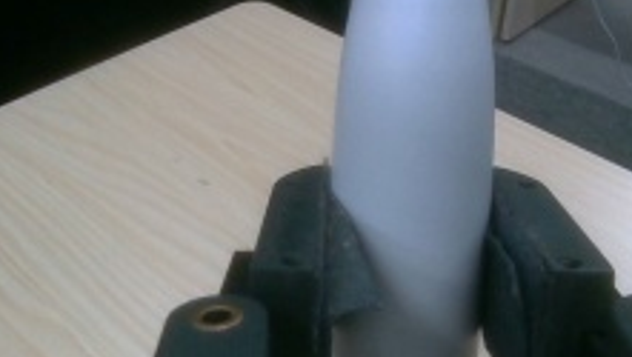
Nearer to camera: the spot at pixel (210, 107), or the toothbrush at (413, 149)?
The toothbrush at (413, 149)
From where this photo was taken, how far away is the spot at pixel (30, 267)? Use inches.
14.6 inches
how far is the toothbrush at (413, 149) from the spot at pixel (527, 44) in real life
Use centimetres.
189.6 centimetres
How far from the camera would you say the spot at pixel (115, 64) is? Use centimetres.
53.6 centimetres
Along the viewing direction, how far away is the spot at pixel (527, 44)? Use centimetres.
183.0 centimetres
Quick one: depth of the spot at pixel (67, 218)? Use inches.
15.8 inches
